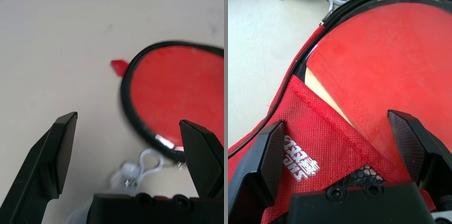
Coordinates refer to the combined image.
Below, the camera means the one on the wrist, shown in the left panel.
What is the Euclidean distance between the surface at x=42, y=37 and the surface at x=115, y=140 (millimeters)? 186 millimeters
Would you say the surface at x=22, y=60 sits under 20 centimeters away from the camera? No
